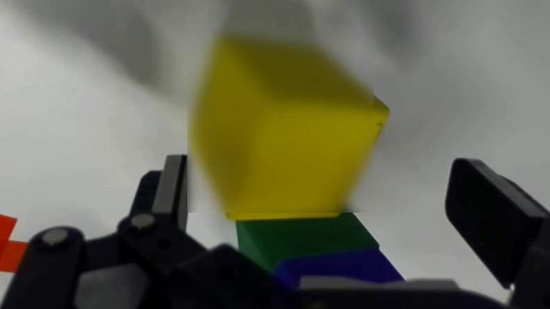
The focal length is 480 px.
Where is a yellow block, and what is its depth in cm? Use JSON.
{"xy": [288, 120], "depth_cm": 15.0}
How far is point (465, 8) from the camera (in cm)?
21.9
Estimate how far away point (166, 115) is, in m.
0.194
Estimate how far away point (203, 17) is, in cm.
17.8
